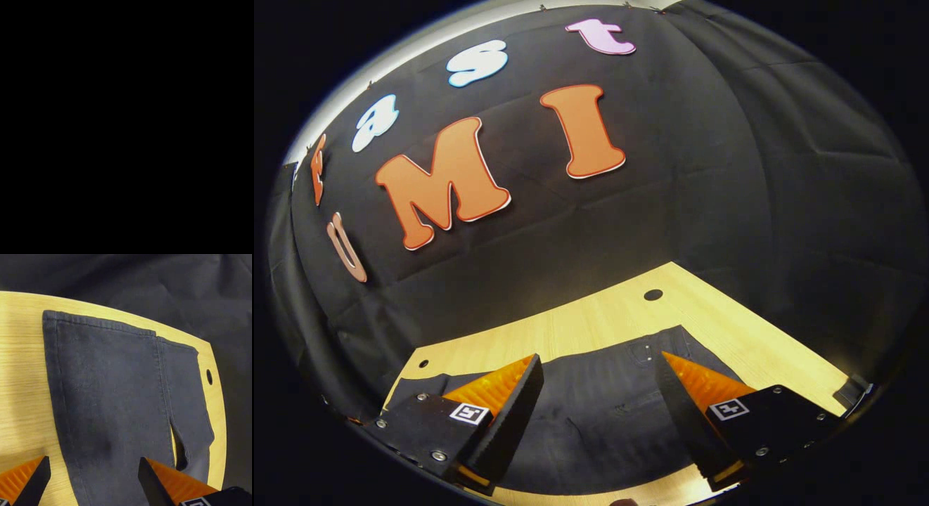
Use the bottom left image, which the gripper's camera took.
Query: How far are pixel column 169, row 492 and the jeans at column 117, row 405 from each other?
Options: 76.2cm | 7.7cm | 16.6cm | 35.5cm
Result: 16.6cm
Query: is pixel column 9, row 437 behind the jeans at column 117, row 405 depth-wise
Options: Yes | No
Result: No
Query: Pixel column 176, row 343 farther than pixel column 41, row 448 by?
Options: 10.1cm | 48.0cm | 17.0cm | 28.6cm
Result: 28.6cm
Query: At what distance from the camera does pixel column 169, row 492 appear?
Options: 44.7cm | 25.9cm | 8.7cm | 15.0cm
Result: 8.7cm
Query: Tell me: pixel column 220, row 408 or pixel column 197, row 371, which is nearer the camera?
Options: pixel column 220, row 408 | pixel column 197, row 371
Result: pixel column 197, row 371
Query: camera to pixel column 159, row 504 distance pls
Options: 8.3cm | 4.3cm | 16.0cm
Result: 8.3cm
